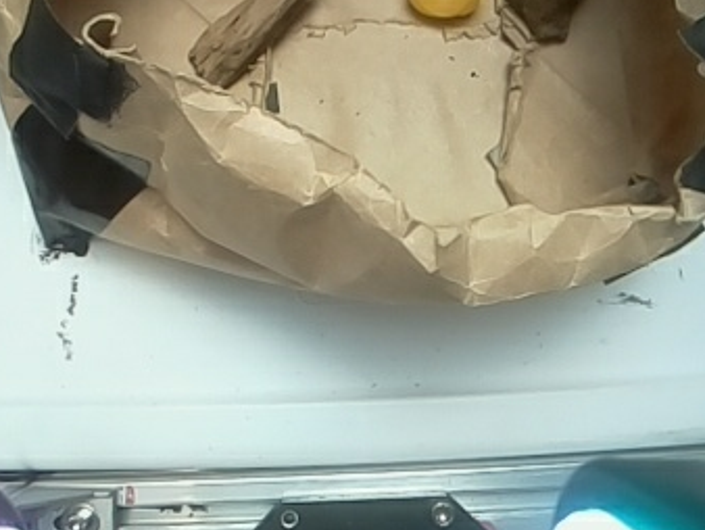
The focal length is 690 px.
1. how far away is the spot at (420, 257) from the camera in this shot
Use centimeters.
19.0 cm.
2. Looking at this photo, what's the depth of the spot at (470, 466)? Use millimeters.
289 mm.
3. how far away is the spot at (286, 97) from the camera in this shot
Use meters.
0.297 m.
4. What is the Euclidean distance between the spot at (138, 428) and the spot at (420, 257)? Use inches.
6.0 in.
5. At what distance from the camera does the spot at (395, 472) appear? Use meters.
0.286 m.
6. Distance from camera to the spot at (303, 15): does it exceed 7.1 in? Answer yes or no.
Yes.
